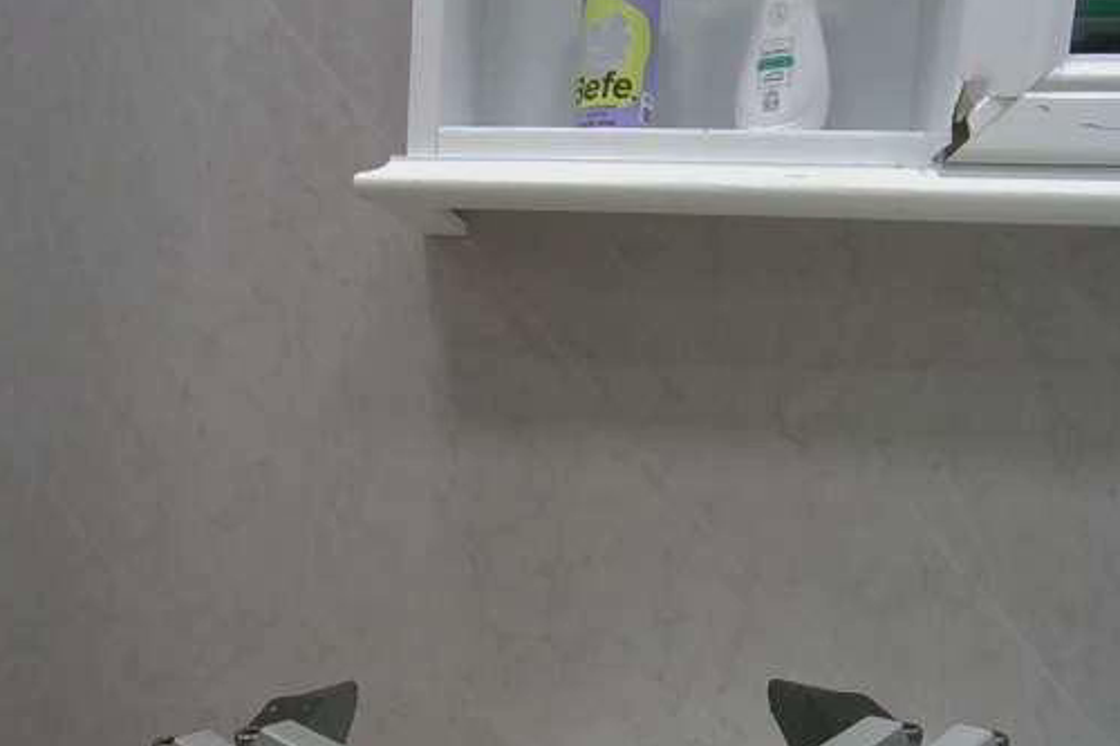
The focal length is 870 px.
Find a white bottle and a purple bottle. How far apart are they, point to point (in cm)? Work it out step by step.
White bottle: pixel (785, 48), depth ≈ 44.0 cm
Purple bottle: pixel (617, 48), depth ≈ 45.9 cm
Difference in the image plane ≈ 8.4 cm
Depth difference = 45.9 - 44.0 = 1.9 cm
Total distance = sqrt(difference in the image plane^2 + depth difference^2) = sqrt(8.4^2 + 1.9^2) = 8.6 cm
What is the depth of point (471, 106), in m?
0.507
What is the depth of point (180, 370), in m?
0.602
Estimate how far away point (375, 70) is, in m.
0.554
